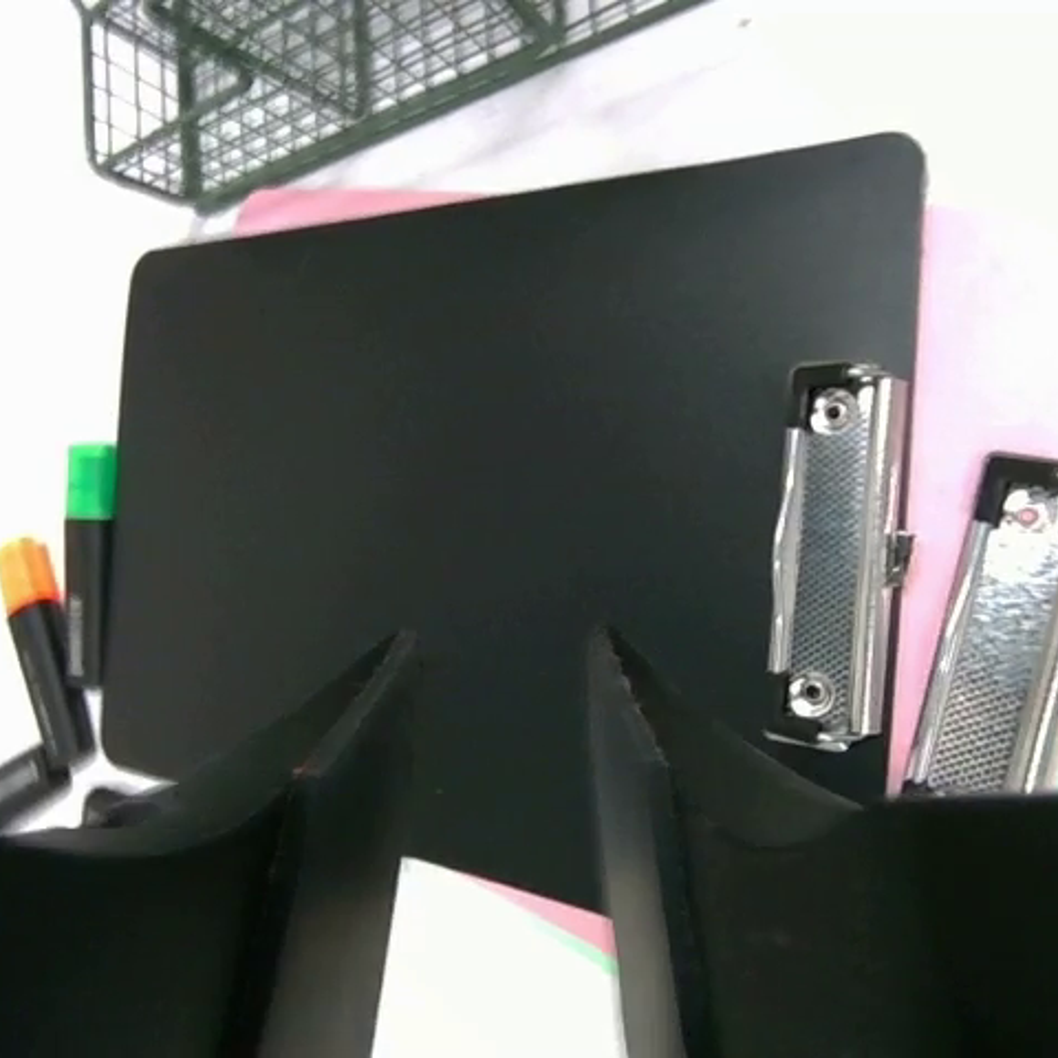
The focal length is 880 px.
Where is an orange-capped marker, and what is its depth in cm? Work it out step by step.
Location: (25, 563)
Opposite edges: (18, 541), (72, 766)
Span in the image = sqrt((72 - 18)^2 + (766 - 541)^2) = 231 px
True span ≈ 10.3 cm
Depth = focal length * true span / span in the image = 880 * 10.3 / 231 = 39.2 cm
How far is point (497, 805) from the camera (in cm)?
26.3
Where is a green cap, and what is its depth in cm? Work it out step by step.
Location: (93, 461)
Opposite edges: (89, 519), (93, 444)
Span in the image = sqrt((93 - 89)^2 + (519 - 444)^2) = 75 px
True span ≈ 3.1 cm
Depth = focal length * true span / span in the image = 880 * 3.1 / 75 = 36.4 cm
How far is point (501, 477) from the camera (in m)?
0.267
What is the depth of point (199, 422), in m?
0.336
